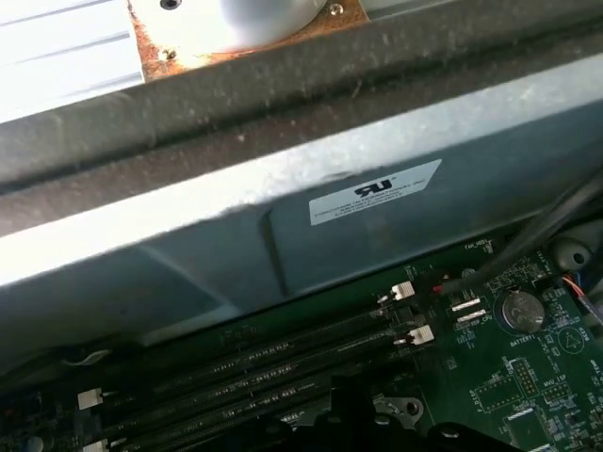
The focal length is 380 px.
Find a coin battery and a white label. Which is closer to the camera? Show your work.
Coin battery: pixel (517, 312), depth ≈ 17.4 cm
White label: pixel (372, 201), depth ≈ 9.2 cm
Compare the depths: 9.2 < 17.4
Closer to the camera: white label
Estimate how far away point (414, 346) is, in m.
0.173
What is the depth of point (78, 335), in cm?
13.0
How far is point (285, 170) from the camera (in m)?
0.041
